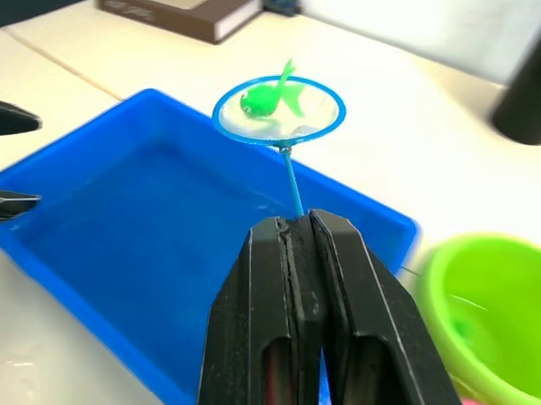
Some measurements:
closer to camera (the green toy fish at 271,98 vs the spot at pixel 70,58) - The green toy fish at 271,98.
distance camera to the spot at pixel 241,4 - 61 cm.
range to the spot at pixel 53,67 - 51 cm.
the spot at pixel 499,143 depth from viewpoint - 45 cm.
